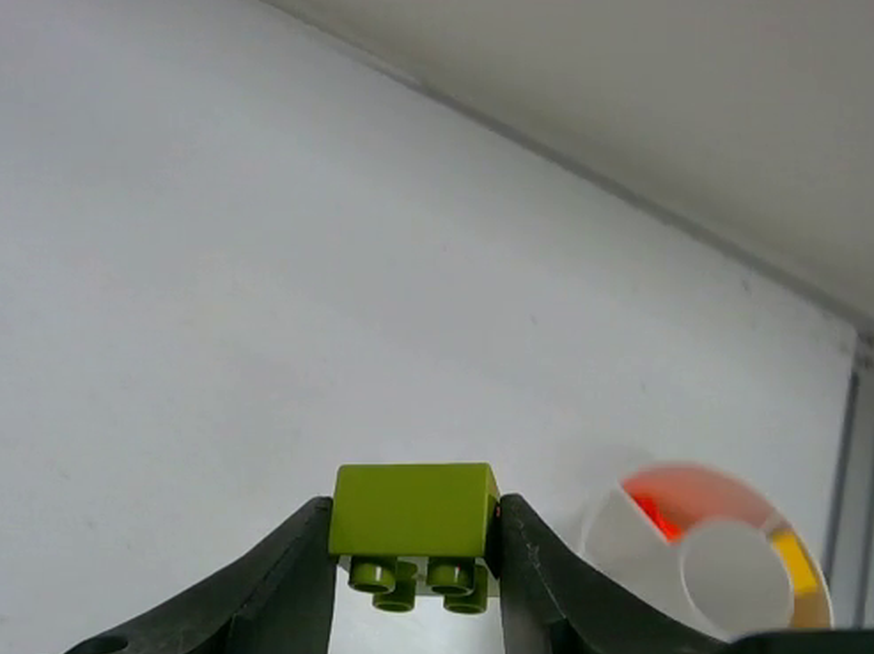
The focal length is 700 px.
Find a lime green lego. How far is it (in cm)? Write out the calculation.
Pixel: (394, 511)
Edges: (334, 510), (493, 510)
Size in the image = 493 − 334 = 159 px
True size ≈ 3.1 cm
Depth = focal length × true size / size in the image = 700 × 3.1 / 159 = 13.6 cm
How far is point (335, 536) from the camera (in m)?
0.13
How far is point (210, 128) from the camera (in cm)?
54.8
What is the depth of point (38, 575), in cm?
37.7
